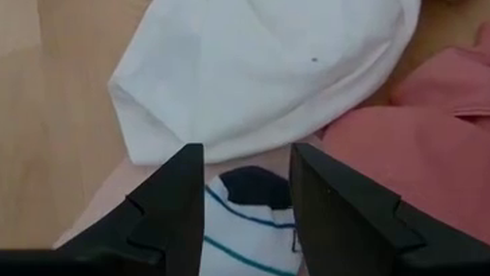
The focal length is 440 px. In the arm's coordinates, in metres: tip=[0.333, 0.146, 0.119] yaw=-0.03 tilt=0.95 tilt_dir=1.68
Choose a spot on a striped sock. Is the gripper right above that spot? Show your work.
Striped sock: at (236, 247)
Where the gripper would land: (272, 250)
Gap right in the picture ≈ -0.016 m
Gap up in the picture ≈ 0.002 m
Picture right, in the arm's axes = (cos(yaw), sin(yaw)) = (cos(-0.03), sin(-0.03)) = (1.000, -0.030)
Picture up, in the arm's axes = (-sin(yaw), cos(yaw)) = (0.030, 1.000)
Move = gap right × picture right + gap up × picture up = -0.016 × (1.000, -0.030) + 0.002 × (0.030, 1.000) = (-0.016, 0.002) m
New position = tip + move = (0.333, 0.146) + (-0.016, 0.002) = (0.317, 0.148) m
Distance to move = √((-0.016)² + 0.002²) = 0.016 m
Lined up (within 0.02 m)? 0.016 < 0.02, so yes
